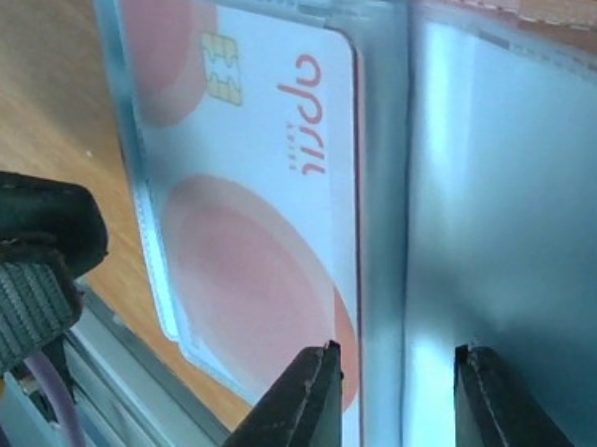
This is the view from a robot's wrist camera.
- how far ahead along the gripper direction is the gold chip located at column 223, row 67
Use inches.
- 0.9in
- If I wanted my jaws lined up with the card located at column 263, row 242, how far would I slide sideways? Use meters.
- 0.024m to the left
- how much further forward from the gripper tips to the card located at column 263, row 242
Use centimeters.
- 2.1cm
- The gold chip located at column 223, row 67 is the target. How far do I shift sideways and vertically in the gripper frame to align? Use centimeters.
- 2.8cm to the left / 4.2cm up
